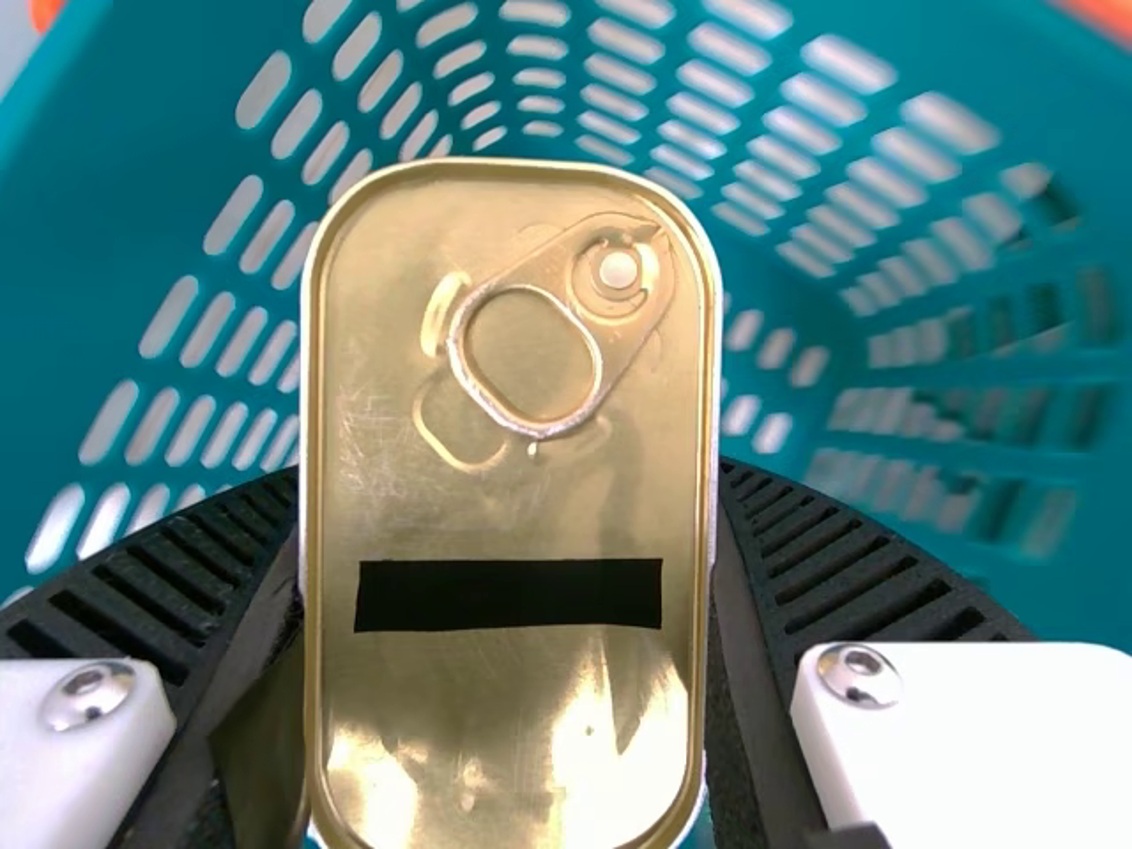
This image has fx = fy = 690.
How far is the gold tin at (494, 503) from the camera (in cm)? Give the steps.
Physical size ≈ 5.8 cm
Edge pixels: (299, 502), (715, 505)
Apparent size = √((715 - 299)² + (505 - 502)²) = 416 px
Distance from the camera = focal length × physical size / apparent size = 690 × 5.8 / 416 = 9.6 cm
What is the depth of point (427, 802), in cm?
9.5
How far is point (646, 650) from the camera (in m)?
0.098
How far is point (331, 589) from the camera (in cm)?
9.4
